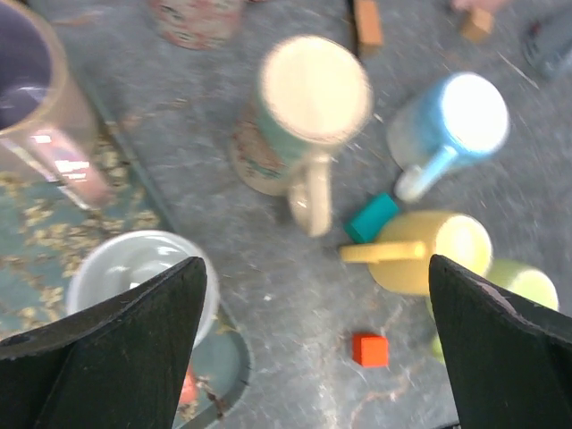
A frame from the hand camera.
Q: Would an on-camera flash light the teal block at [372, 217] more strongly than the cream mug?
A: no
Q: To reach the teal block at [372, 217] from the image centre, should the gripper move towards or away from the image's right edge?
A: towards
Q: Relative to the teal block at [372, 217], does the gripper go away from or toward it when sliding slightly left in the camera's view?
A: away from
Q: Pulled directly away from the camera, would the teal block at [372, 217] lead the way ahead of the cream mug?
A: yes
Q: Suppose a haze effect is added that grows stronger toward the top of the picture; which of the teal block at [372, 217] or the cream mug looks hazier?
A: the cream mug
